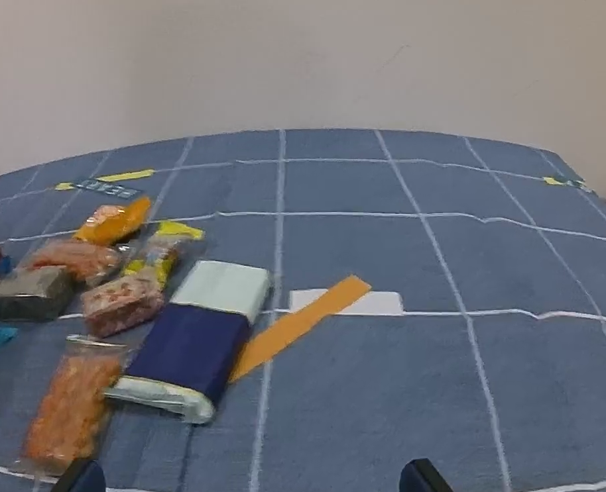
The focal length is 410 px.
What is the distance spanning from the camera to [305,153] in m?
0.484

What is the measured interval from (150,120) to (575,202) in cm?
56.5

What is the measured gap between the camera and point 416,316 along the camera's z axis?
0.255 metres

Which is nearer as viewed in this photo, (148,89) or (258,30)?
(258,30)

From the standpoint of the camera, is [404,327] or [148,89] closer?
[404,327]

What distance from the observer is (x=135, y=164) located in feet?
1.633

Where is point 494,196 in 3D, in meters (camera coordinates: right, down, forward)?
(0.204, -0.062, 0.404)

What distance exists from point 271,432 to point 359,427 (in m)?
0.045

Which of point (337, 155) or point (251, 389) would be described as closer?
point (251, 389)

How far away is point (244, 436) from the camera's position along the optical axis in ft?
0.604

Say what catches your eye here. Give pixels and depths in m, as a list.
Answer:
- grey packet [32, 293]: 0.249 m
- blue grid-patterned cloth [390, 385]: 0.210 m
- blue-and-pale box [201, 345]: 0.214 m
- long orange bag [69, 412]: 0.175 m
- orange packet [115, 220]: 0.325 m

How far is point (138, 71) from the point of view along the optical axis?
0.505m

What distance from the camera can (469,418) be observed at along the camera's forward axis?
0.625 ft

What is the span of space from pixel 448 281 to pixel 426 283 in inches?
0.72

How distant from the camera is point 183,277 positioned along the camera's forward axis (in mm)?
291

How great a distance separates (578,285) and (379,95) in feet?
1.172

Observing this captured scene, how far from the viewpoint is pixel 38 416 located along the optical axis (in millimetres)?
172

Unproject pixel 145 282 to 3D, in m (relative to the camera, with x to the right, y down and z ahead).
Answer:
(-0.102, 0.021, 0.253)
